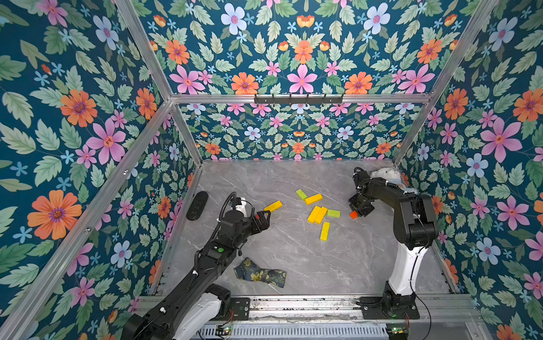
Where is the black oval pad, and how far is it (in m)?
(199, 199), 1.014 m
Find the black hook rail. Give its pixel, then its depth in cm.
(273, 100), 93.5 cm
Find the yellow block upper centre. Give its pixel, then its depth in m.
(317, 197), 1.054 m
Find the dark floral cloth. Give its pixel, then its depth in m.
(247, 270), 0.806 m
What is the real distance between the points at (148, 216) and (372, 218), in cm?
97.9
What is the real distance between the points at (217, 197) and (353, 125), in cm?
80.3
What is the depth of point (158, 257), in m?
0.905
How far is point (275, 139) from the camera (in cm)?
115.6
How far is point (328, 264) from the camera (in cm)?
85.6
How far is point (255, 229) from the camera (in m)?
0.725
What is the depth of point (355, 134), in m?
1.124
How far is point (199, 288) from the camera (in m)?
0.499
